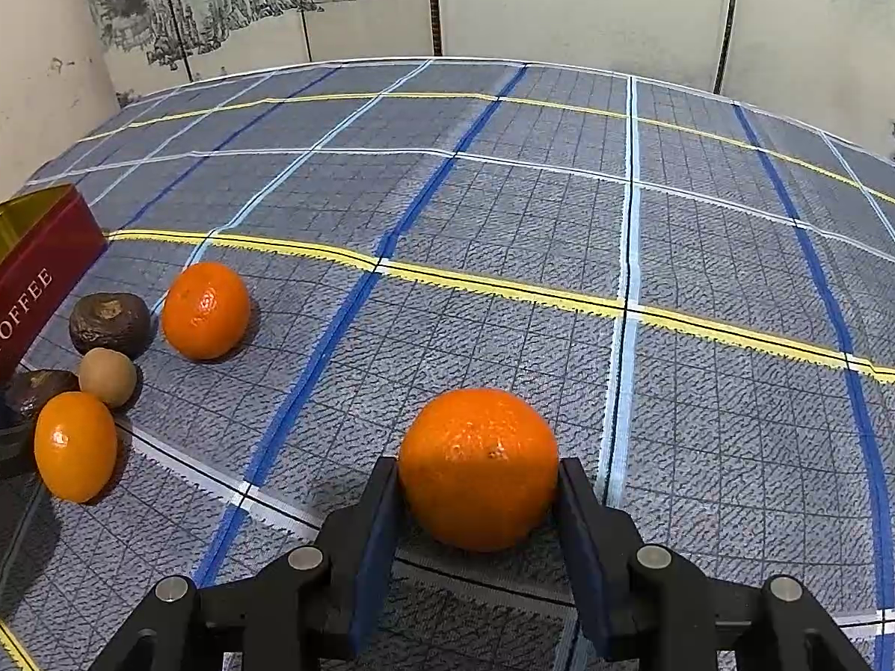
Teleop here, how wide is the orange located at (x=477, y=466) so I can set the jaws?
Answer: about 4 cm
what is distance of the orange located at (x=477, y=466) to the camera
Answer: about 10 cm
